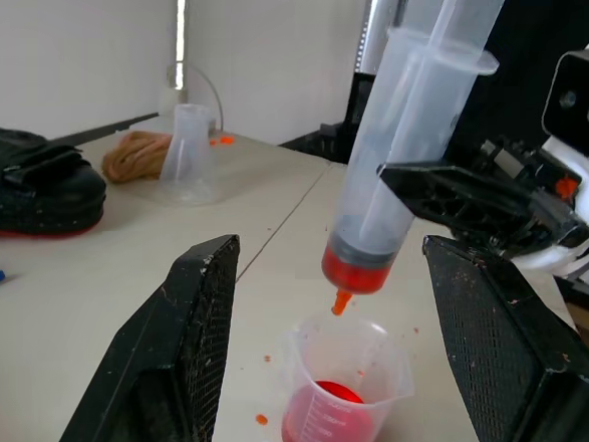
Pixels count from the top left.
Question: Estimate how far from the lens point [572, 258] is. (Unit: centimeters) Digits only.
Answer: 21.8

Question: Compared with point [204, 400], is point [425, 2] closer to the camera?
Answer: no

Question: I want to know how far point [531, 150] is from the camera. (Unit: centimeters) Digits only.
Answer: 19.6

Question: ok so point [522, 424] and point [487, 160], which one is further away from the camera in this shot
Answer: point [487, 160]

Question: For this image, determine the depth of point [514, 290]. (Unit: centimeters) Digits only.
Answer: 7.2

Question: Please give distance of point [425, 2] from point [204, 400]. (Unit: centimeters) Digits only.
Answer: 16.0

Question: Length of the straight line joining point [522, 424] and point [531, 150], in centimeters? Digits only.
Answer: 17.1

